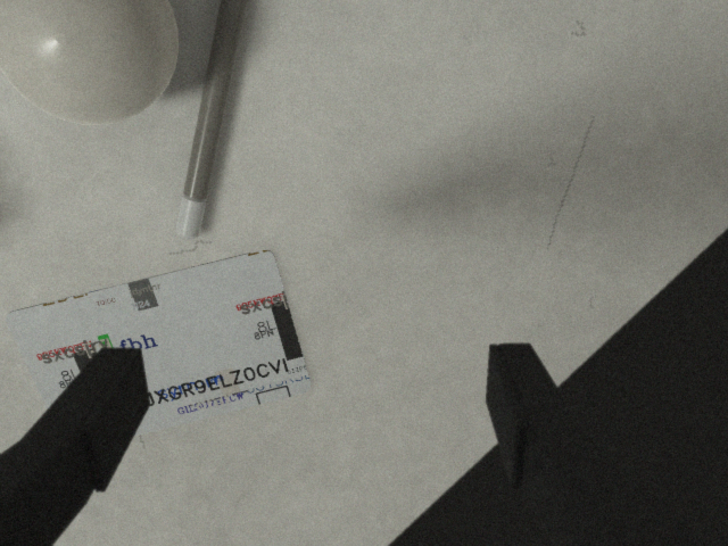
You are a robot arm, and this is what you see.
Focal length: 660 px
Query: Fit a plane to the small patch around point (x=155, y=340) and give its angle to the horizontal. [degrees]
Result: 0
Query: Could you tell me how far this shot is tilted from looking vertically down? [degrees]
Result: 22
